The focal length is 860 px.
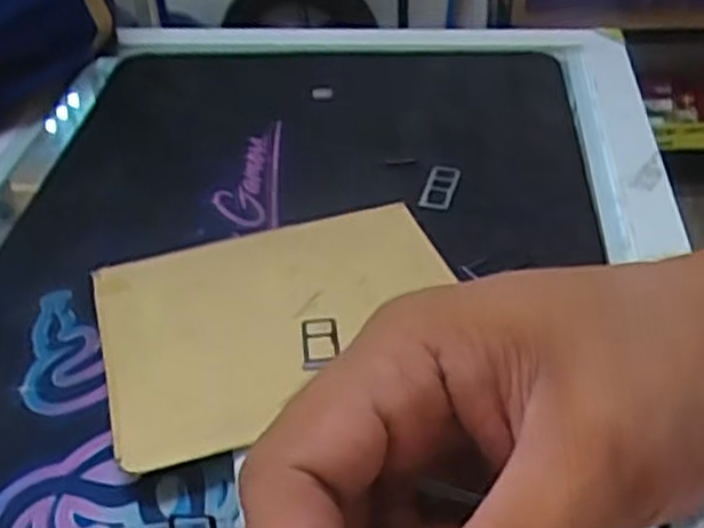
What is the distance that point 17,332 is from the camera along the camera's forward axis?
397 millimetres

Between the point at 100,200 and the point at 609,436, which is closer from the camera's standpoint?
the point at 609,436

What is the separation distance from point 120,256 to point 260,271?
7.5cm

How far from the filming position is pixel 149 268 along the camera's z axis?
1.404 feet

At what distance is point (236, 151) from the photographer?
1.695 ft

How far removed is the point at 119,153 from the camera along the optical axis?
0.51m

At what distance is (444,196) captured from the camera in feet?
1.53

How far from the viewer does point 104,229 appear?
0.45 m

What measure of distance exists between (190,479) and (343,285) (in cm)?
12.0

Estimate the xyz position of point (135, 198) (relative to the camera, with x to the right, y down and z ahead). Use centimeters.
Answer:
(-12.0, -3.6, 47.6)

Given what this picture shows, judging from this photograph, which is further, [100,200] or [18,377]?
[100,200]

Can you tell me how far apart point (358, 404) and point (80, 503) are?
0.18m

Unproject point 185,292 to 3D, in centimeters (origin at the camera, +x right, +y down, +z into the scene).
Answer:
(-7.9, 1.3, 41.0)

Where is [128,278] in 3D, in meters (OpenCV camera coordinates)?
(-0.109, 0.007, 0.419)

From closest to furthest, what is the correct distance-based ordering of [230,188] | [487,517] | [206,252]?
[487,517]
[206,252]
[230,188]

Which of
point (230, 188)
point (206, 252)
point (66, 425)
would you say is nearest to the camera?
point (66, 425)

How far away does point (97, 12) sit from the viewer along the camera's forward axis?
1.983 feet

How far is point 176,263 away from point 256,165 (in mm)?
100

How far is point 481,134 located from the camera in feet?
1.63

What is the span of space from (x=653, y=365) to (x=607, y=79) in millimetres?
487

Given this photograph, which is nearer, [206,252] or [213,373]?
[213,373]

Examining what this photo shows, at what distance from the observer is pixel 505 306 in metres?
0.19
